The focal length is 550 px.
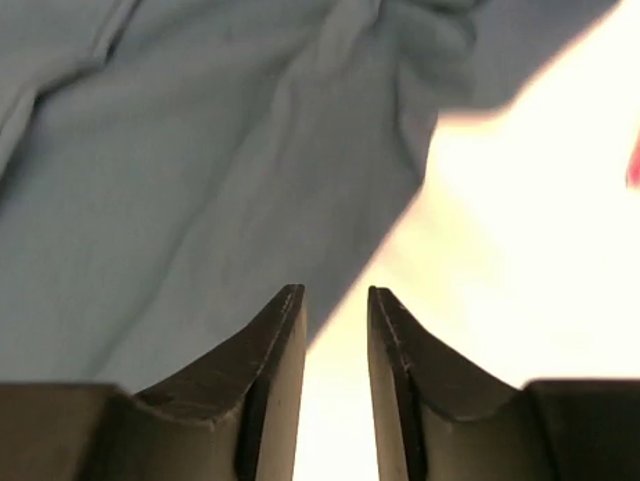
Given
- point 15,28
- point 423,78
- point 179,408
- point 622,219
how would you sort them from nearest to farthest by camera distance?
1. point 179,408
2. point 15,28
3. point 423,78
4. point 622,219

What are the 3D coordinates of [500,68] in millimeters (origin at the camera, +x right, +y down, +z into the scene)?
(80, -76, 237)

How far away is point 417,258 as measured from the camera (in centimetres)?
26.5

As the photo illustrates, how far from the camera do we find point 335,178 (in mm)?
242

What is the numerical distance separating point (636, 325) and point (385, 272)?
149mm

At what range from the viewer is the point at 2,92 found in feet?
0.685

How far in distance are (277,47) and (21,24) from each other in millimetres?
97

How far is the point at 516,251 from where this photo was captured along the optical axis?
0.892 ft

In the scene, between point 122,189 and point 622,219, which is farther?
point 622,219

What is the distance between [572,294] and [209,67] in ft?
0.699

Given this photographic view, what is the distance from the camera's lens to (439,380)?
0.082 m

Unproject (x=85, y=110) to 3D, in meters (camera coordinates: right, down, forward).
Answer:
(-0.092, -0.051, 0.213)

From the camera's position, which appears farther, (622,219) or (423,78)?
(622,219)

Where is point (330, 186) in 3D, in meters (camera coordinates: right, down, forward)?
(0.005, -0.024, 0.243)

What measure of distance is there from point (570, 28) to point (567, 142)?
53mm

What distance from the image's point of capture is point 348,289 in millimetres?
265

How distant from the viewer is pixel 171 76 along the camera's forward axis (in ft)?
0.695

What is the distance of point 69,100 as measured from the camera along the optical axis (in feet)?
0.696

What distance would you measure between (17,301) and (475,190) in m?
0.210

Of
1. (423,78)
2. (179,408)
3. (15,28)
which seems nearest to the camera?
(179,408)

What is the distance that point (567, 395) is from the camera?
3.3cm

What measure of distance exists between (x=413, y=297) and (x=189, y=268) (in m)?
0.109

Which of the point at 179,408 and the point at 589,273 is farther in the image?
the point at 589,273
